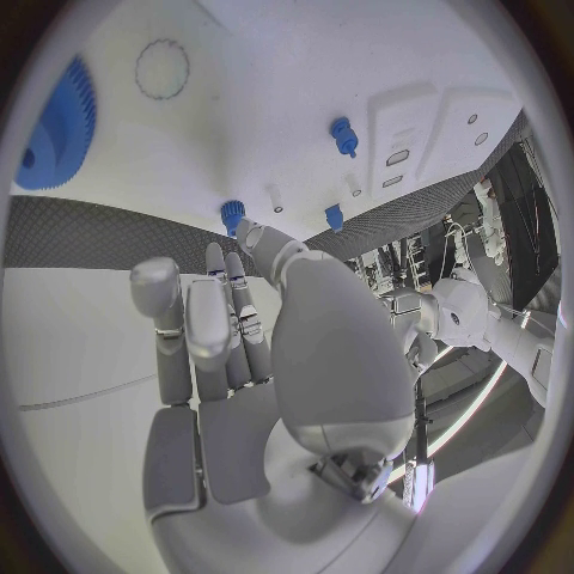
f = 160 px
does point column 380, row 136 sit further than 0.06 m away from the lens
Yes
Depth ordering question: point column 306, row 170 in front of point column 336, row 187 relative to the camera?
Yes
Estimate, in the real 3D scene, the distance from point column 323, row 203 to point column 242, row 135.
approx 0.123 m
